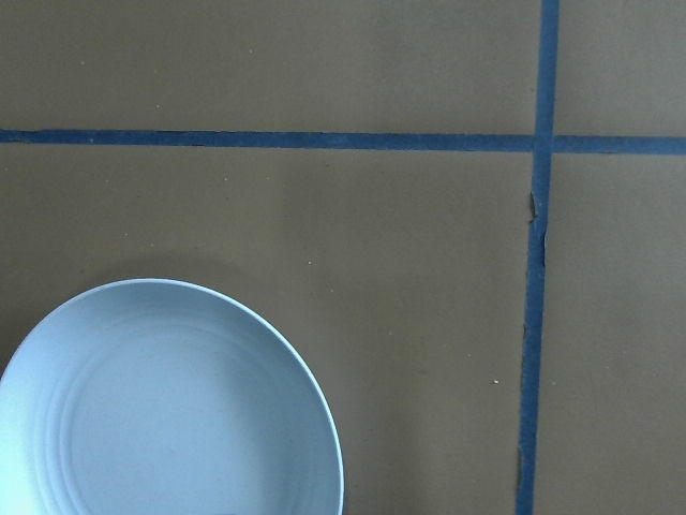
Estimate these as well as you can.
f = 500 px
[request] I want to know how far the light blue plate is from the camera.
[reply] about 32.2 centimetres
